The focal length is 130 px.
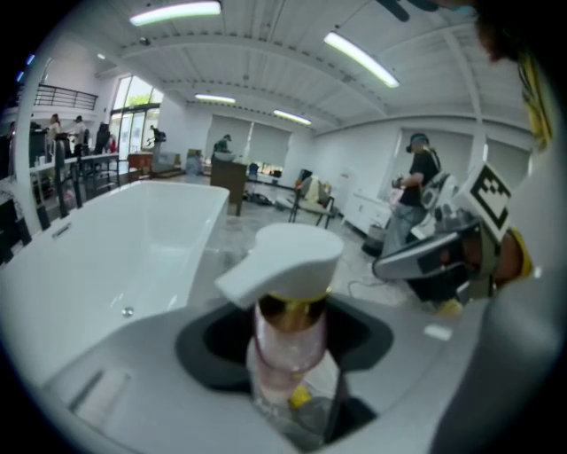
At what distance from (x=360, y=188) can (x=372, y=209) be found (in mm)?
629

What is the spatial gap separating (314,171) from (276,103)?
2804 mm

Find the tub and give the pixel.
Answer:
(97,258)

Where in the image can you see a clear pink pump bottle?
(286, 350)

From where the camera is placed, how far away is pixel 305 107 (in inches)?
123.89

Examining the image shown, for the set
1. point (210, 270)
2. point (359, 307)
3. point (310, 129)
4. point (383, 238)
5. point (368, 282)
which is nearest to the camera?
point (359, 307)

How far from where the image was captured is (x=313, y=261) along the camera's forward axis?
0.222 feet

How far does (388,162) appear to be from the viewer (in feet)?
7.47

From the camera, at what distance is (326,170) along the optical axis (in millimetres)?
4348

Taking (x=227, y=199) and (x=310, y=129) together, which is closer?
(x=227, y=199)

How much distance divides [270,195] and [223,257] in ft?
9.96

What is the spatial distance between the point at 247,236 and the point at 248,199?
1479 mm

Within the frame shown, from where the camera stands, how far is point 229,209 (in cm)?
204.8

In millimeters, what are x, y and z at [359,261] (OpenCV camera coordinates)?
(957, 431, 1568)

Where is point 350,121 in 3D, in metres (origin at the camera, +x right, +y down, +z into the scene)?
(1.957, -3.192, 3.137)

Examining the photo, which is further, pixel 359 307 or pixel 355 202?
pixel 355 202

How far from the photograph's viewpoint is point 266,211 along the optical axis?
7.833ft

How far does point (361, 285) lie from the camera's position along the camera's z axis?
1.13 m

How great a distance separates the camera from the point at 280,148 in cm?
511.8
